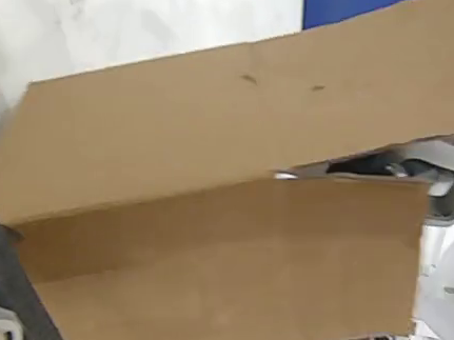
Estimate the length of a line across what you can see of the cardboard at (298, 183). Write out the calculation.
Real size ≈ 10.3 cm
Opposite edges: (264, 40), (335, 339)
Size in pixels = √((335 - 264)² + (339 - 40)²) = 307 px
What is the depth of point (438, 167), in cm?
20.2
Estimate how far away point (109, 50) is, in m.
0.236
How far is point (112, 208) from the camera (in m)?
0.122
